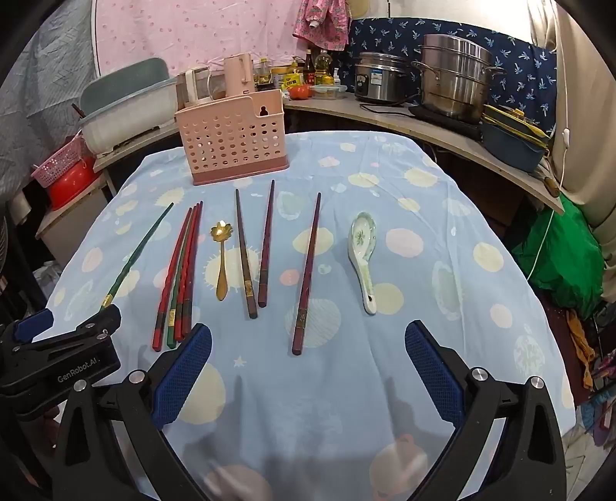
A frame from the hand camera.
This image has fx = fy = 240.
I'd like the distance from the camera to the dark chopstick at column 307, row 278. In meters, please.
0.229 meters
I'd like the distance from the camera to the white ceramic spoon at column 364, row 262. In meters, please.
0.239 meters
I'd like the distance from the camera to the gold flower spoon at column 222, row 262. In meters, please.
0.251 meters
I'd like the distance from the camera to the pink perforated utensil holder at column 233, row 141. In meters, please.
0.353 meters
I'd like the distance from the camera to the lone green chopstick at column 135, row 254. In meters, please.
0.265 meters
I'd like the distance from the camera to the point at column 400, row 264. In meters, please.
0.238 meters
